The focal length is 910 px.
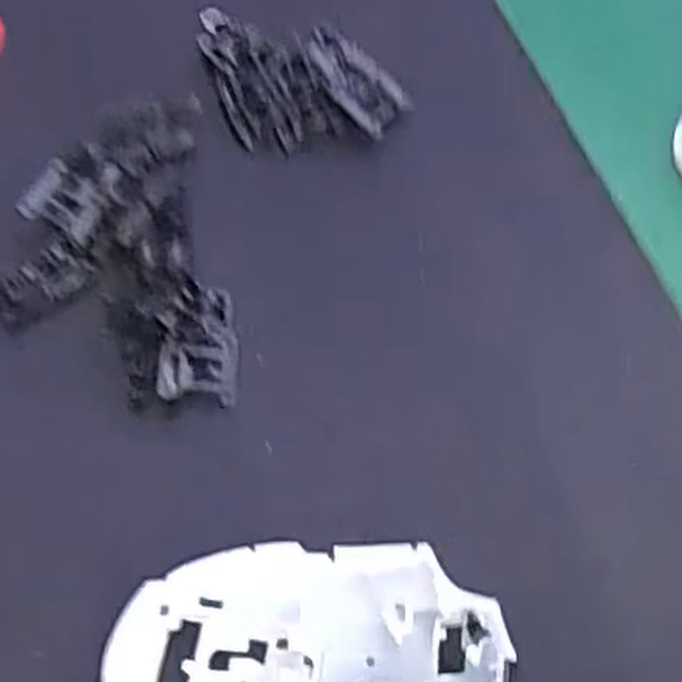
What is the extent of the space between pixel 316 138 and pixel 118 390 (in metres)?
0.129

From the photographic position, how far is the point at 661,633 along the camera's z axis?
0.297 metres

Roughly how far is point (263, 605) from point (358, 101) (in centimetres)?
20.1

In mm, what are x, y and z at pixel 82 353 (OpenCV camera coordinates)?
(-96, 4, 355)

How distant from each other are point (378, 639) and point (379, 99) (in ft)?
0.688

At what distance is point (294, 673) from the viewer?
288 mm

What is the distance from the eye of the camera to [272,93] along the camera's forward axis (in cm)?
38.0

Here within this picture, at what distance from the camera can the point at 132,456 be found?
0.348m

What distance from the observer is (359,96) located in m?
0.373

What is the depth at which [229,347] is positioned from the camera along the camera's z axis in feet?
1.116

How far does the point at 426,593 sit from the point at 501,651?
0.034 m

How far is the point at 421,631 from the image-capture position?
0.280 m

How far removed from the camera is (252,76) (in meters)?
0.382

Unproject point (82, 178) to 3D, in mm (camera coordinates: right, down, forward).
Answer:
(-102, -65, 370)

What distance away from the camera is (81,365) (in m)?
0.356

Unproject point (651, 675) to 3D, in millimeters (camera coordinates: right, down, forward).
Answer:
(100, 107, 291)

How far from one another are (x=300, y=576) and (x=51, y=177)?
0.188 metres
